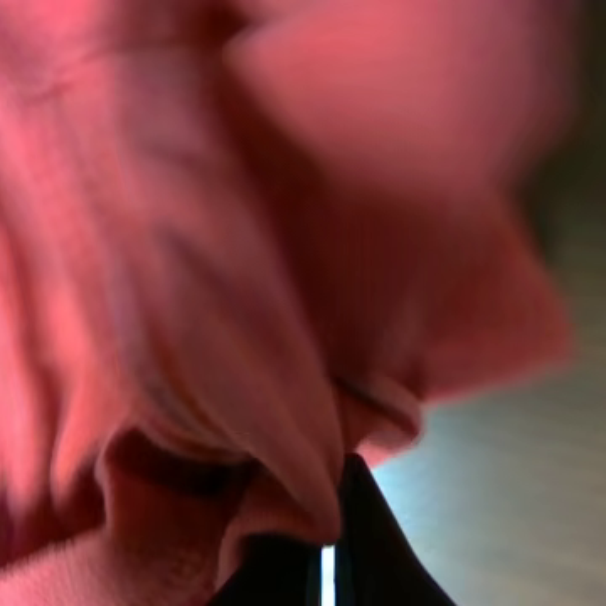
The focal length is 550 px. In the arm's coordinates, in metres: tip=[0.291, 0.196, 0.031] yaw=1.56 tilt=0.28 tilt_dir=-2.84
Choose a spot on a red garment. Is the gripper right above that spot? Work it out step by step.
Red garment: at (164, 246)
Where the gripper would land: (338, 426)
Offset right in the picture: about -0.041 m
Offset up in the picture: about 0.042 m
Picture right, in the arm's axes = (cos(yaw), sin(yaw)) = (cos(1.56), sin(1.56)) = (0.011, 1.000)
Picture up, in the arm's axes = (-sin(yaw), cos(yaw)) = (-1.000, 0.011)
Move = offset right * picture right + offset up * picture up = -0.041 * (0.011, 1.000) + 0.042 * (-1.000, 0.011) = (-0.042, -0.041) m
Target = tip + move = (0.291, 0.196) + (-0.042, -0.041) = (0.249, 0.155) m
Length of the move = sqrt((-0.042)^2 + (-0.041)^2) = 0.059 m
Lined up (within 0.02 m)? 0.059 >= 0.02, so no
